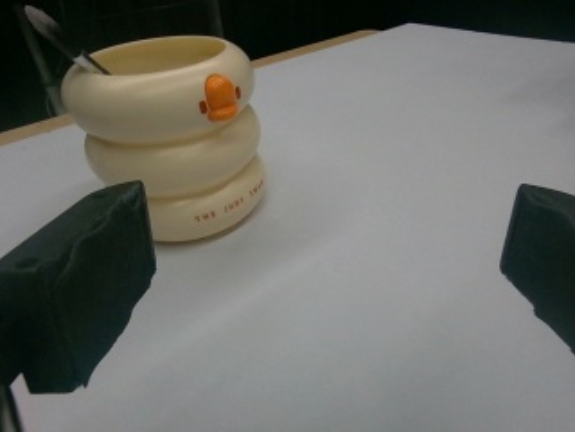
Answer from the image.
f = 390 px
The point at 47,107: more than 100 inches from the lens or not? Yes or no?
no
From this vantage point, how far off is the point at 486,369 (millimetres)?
~158 millimetres
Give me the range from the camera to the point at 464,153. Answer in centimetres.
~30.6 centimetres
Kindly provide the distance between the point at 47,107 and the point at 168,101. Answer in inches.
~63.5 inches
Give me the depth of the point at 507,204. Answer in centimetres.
~24.8 centimetres
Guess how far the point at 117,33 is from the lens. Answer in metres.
~1.626 metres
